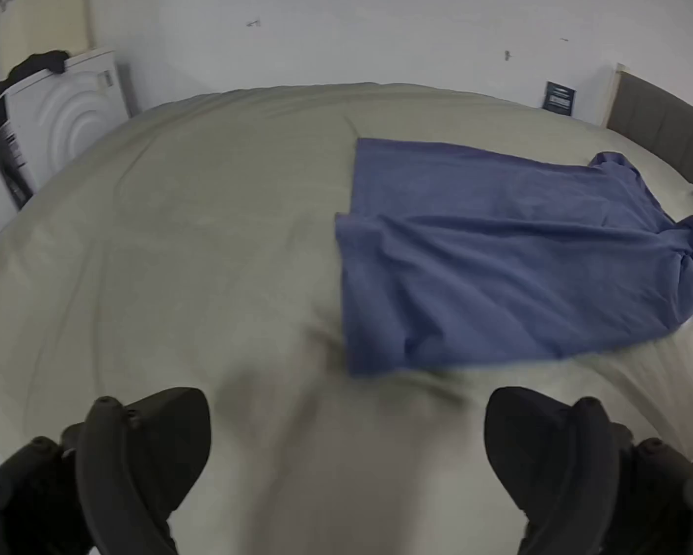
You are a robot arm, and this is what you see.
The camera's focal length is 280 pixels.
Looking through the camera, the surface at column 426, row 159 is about 0.355 metres away.
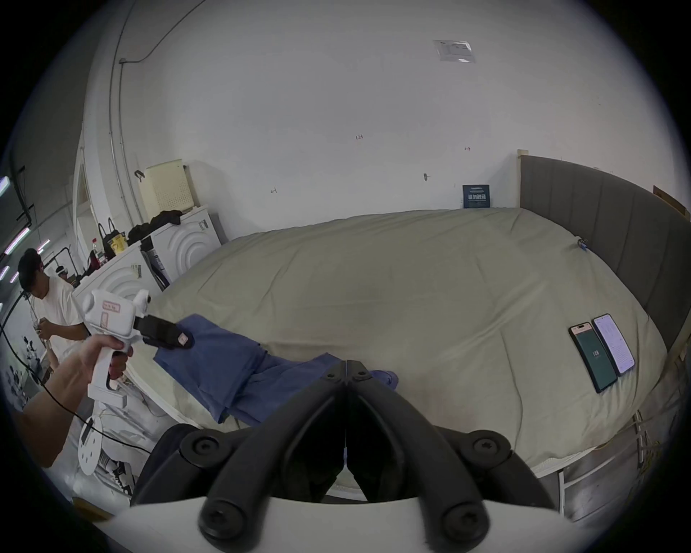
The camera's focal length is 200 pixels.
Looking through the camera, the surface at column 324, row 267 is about 0.673 metres away.
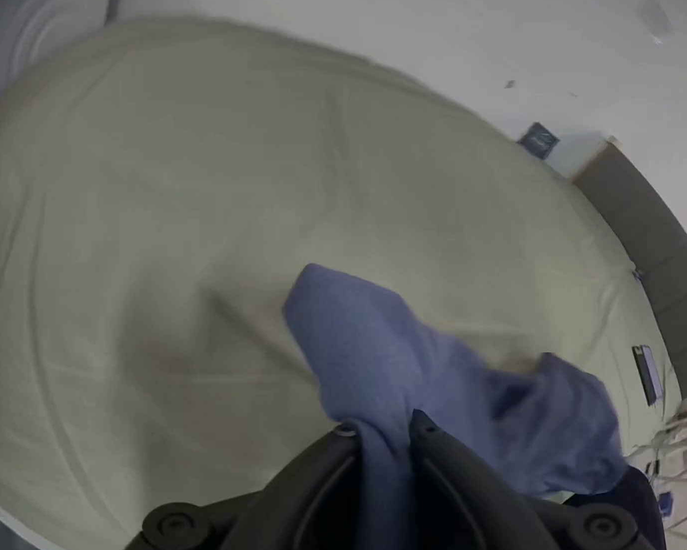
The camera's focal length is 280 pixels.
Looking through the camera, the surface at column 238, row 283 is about 0.206 metres away.
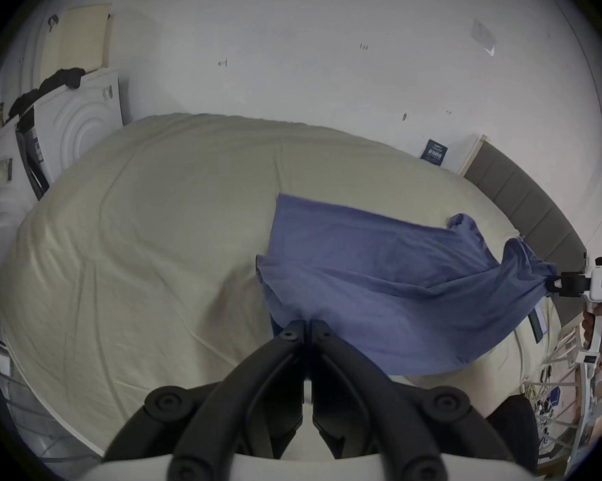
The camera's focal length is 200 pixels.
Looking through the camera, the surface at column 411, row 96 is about 0.740 metres away.
